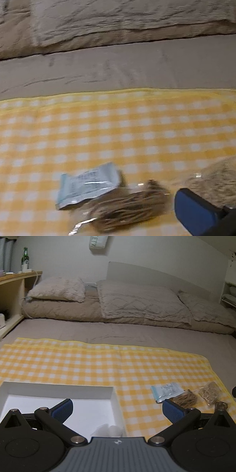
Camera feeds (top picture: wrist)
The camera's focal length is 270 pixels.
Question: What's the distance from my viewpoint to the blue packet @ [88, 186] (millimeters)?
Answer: approx. 371mm

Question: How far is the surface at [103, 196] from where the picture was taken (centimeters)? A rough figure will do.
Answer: approx. 36cm

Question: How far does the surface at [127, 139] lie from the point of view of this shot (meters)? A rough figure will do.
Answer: approx. 0.48m

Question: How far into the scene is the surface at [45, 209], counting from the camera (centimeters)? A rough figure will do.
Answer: approx. 37cm

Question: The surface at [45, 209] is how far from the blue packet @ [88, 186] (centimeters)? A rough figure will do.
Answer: approx. 7cm

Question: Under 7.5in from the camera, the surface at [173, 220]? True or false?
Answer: false

